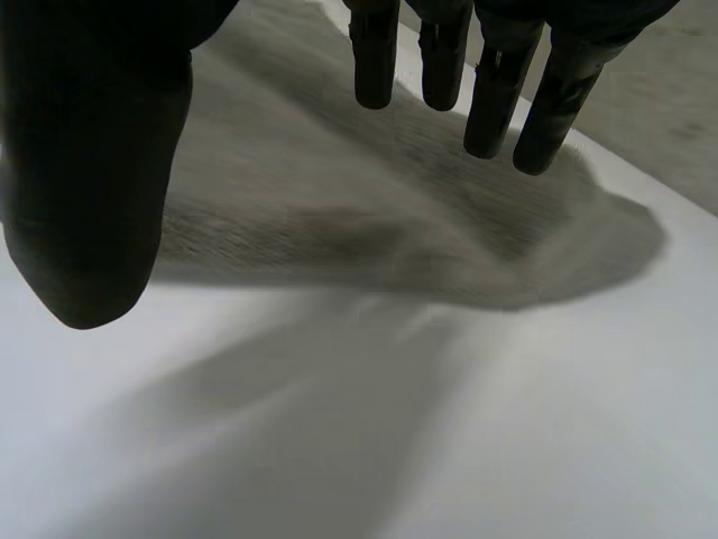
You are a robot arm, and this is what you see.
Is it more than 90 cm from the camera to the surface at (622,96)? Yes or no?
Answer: No
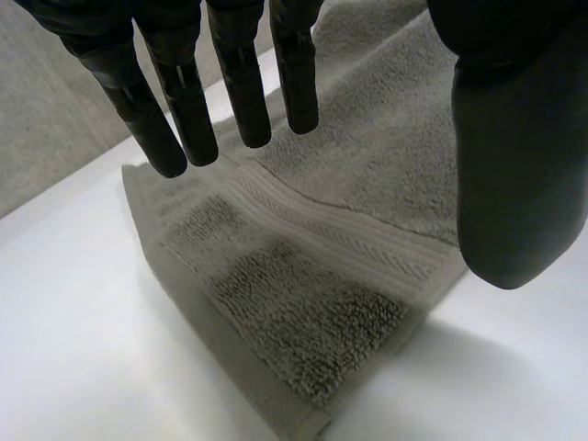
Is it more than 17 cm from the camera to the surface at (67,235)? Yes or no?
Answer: Yes
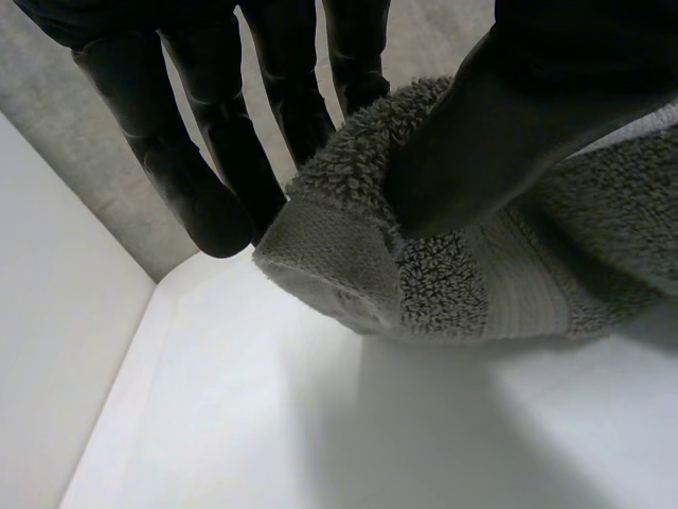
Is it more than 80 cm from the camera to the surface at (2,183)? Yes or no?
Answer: No
